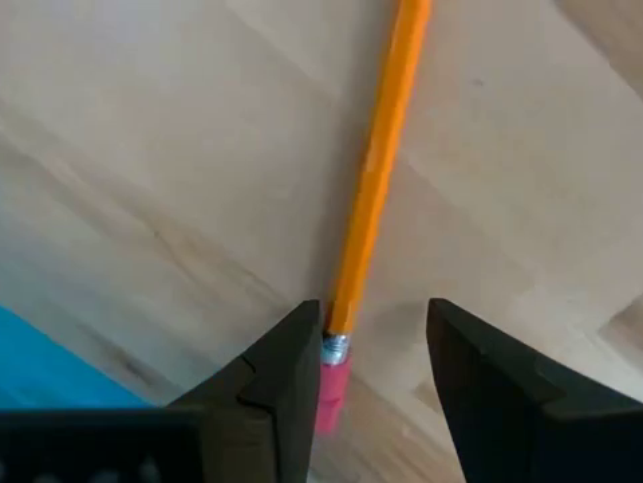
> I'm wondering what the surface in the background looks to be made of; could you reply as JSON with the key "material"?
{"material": "wood"}
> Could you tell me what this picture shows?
An orange pencil with a pink eraser lies on a pale wood-look surface, with two black gripper fingers on either side of its eraser end and a bit of something blue at the lower left.
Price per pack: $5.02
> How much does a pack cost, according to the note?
$5.02 per pack
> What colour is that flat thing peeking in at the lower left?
It is bright blue.
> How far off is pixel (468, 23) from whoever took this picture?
9.0 cm
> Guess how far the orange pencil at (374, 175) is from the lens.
9.6 cm
